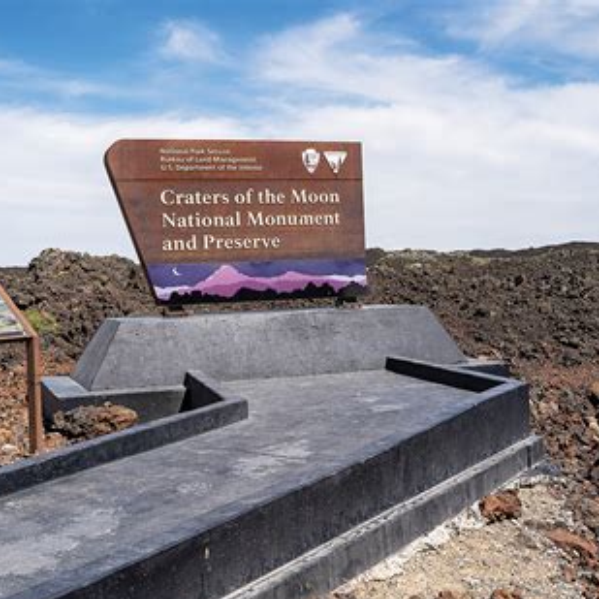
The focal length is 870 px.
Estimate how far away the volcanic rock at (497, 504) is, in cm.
573.8
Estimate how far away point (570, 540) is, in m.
5.332
